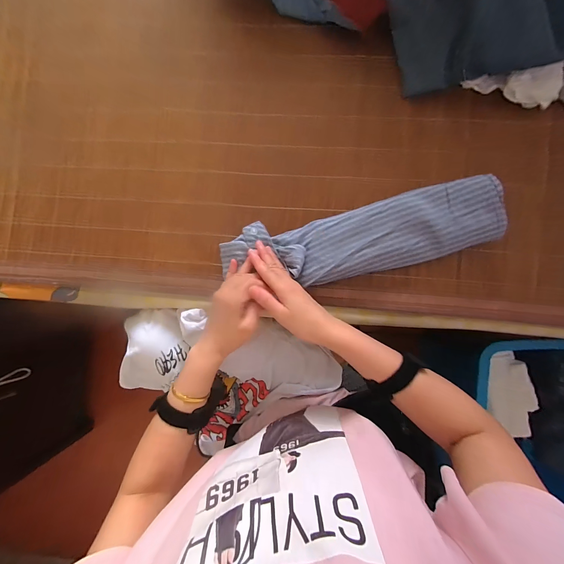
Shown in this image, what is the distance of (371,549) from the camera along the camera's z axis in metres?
0.190

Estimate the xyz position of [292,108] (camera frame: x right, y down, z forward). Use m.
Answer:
(0.018, -0.280, 0.418)

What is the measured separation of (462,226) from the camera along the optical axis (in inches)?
14.07

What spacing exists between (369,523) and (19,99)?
0.766 metres

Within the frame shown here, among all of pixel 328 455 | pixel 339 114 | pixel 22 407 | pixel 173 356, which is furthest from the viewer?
pixel 22 407

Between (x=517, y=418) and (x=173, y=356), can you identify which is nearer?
(x=173, y=356)

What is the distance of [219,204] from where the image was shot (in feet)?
1.392

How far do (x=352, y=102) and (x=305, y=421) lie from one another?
48.7cm

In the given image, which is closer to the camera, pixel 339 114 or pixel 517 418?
pixel 339 114

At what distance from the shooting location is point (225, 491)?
0.271 meters

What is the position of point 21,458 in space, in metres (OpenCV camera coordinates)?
(-0.664, 0.450, 0.659)

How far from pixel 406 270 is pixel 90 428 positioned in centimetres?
111.6

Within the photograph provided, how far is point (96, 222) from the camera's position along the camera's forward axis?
444 millimetres

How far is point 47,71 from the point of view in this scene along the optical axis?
1.474 ft

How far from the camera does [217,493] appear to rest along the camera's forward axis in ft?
0.888

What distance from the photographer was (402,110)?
39.8 centimetres

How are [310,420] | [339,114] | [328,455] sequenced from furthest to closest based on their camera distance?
[339,114] > [310,420] > [328,455]

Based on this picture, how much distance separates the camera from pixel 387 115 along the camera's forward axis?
399mm

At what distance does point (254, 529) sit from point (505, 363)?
0.643 meters

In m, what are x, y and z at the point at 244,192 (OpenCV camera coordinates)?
(-0.060, -0.146, 0.423)

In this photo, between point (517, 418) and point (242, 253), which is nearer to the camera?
point (242, 253)

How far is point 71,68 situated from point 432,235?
654mm

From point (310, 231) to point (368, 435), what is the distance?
28.0cm
